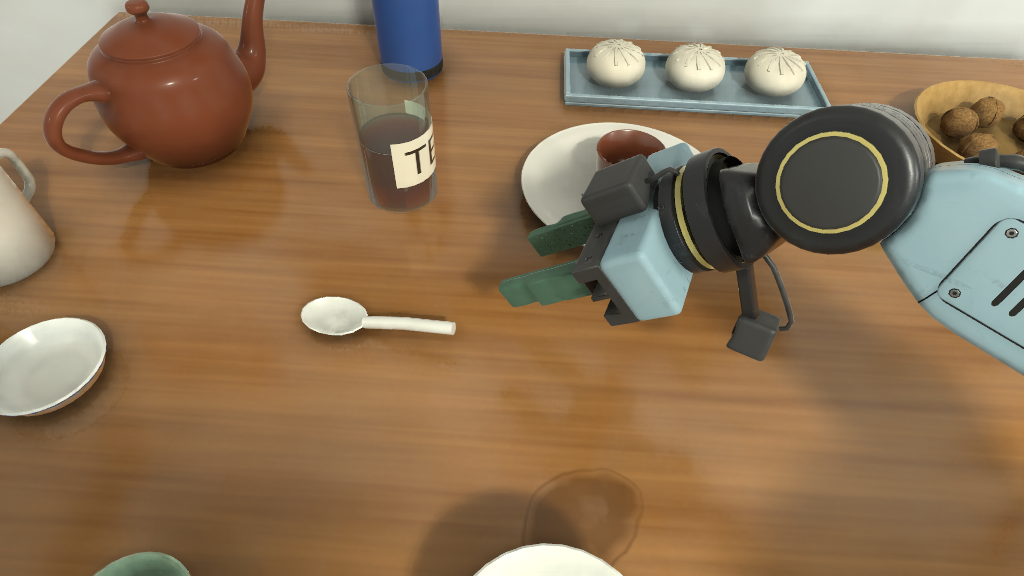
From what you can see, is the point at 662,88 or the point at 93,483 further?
the point at 662,88

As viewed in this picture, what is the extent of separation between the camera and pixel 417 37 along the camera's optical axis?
67.6cm

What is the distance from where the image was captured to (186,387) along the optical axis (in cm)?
44.3

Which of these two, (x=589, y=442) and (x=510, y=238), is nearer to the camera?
(x=589, y=442)

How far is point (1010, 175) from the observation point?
25.2cm

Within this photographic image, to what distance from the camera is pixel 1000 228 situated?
23.9 cm

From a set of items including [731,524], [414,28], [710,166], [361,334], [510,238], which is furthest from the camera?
[414,28]

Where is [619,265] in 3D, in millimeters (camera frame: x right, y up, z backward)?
(58, 12, -320)

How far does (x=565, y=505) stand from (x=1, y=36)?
3.512 ft

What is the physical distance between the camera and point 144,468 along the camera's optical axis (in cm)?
40.2

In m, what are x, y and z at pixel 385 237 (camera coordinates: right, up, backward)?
(-0.117, 0.047, -0.550)

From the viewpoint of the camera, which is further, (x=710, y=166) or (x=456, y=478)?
(x=456, y=478)

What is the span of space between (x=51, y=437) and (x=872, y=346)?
62.4 cm

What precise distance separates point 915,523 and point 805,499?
0.070m

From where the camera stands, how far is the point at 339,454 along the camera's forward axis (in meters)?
0.412

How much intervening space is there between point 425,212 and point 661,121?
0.993 ft

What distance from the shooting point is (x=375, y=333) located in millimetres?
479

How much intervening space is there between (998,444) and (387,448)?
0.441 m

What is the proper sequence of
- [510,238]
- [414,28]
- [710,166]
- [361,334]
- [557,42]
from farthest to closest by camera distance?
1. [557,42]
2. [414,28]
3. [510,238]
4. [361,334]
5. [710,166]

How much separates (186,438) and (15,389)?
138 mm

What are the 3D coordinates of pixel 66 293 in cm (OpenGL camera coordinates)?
(-37.4, -0.5, -49.8)

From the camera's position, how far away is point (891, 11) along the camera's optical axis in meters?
0.783

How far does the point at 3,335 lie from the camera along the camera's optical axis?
469 millimetres
